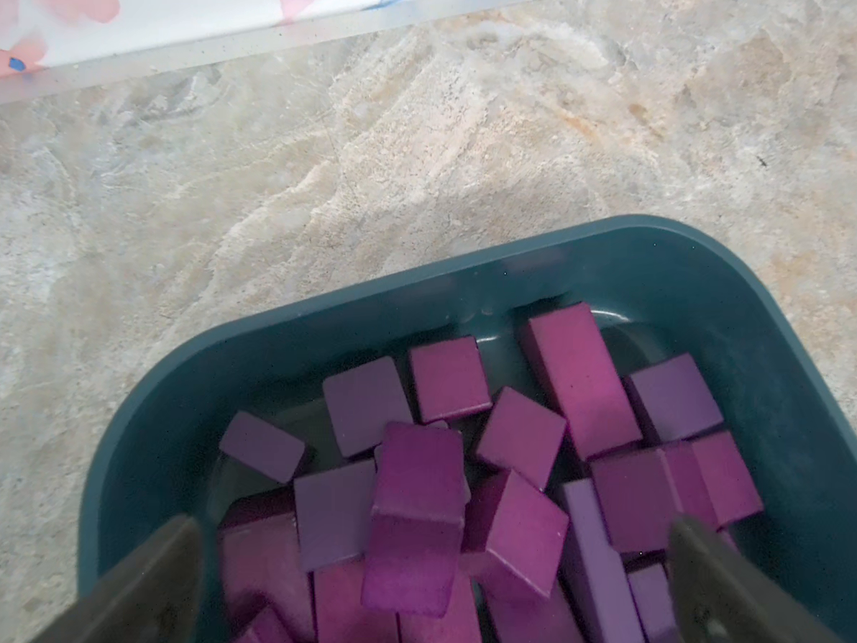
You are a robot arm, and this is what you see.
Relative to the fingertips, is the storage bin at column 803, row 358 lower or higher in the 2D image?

higher

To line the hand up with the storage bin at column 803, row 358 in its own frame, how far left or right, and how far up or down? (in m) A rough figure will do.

0.13 to the right, then 0.02 down

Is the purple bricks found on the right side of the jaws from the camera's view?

yes

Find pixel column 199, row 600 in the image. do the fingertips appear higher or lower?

higher

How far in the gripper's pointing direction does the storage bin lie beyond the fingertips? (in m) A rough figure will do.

0.08

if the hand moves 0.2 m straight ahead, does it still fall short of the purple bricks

no

